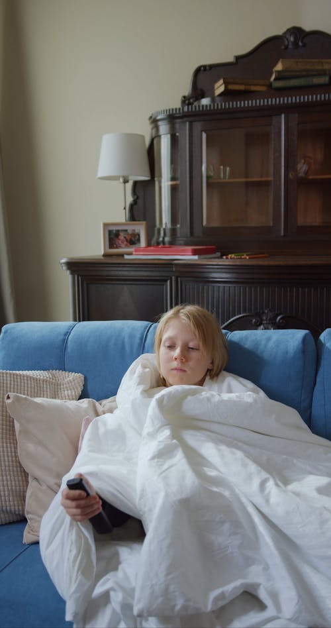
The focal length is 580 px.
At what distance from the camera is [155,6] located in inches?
123

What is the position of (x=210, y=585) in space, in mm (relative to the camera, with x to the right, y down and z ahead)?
(79, 481, 1033)

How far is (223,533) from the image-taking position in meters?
1.08

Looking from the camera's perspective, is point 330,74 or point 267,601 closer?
point 267,601

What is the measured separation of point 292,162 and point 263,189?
0.18 m

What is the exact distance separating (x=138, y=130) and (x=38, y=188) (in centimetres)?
70

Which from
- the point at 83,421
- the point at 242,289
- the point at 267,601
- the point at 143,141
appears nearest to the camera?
the point at 267,601

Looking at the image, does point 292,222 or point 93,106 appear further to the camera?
point 93,106

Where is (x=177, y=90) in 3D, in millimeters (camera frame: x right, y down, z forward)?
(66, -1202, 3141)

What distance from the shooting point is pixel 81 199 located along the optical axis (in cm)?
339

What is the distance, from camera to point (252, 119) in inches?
108

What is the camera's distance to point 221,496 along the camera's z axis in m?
1.12

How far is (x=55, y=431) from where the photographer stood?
55.1 inches

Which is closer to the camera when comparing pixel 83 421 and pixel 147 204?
pixel 83 421

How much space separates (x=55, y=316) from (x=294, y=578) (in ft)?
8.84

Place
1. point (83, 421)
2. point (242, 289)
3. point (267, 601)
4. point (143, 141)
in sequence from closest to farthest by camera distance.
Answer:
point (267, 601), point (83, 421), point (242, 289), point (143, 141)

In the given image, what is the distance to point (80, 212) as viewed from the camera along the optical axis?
3410 millimetres

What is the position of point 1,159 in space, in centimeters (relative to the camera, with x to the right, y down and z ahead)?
(-96, -90, 342)

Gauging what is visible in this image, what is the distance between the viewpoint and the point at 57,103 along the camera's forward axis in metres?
3.35

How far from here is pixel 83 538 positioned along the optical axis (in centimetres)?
110

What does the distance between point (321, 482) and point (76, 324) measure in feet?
2.84

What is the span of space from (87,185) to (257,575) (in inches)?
106

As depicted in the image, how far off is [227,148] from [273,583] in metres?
2.21
